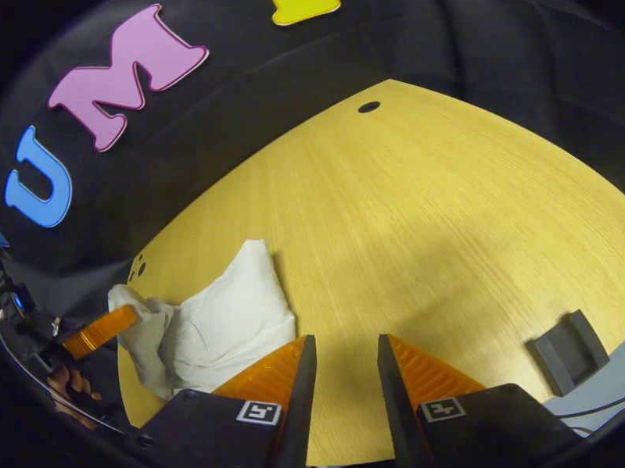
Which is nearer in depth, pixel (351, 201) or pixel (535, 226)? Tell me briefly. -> The nearer one is pixel (535, 226).
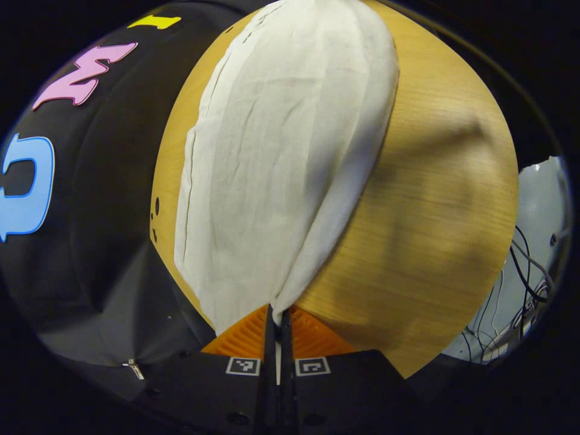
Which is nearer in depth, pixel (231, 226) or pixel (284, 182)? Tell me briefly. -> The nearer one is pixel (284, 182).
